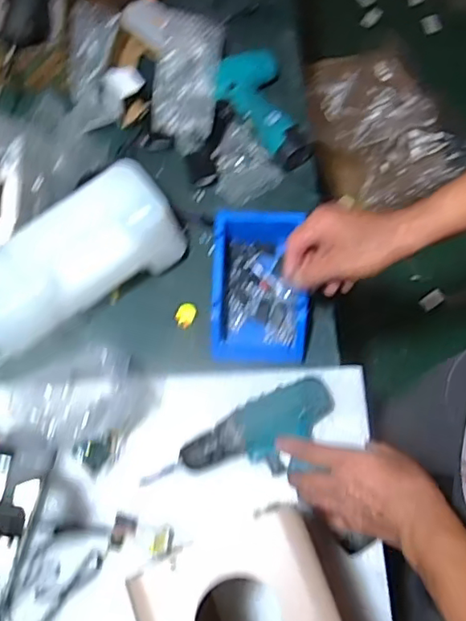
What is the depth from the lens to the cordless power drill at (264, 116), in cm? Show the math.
Opposite edges: (238, 53), (286, 171)
True size parallel to the image plane ≈ 19.2 cm
Size in the image = √((286 − 238)² + (171 − 53)²) = 127 px
Focal length ≈ 570 px
Depth = focal length × true size / size in the image = 570 × 19.2 / 127 = 86.2 cm
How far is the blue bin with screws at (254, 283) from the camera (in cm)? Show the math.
Opposite edges: (264, 211), (258, 363)
True size parallel to the image plane ≈ 19.5 cm
Size in the image = √((264 − 258)² + (363 − 211)²) = 152 px
Depth = focal length × true size / size in the image = 570 × 19.5 / 152 = 73.1 cm
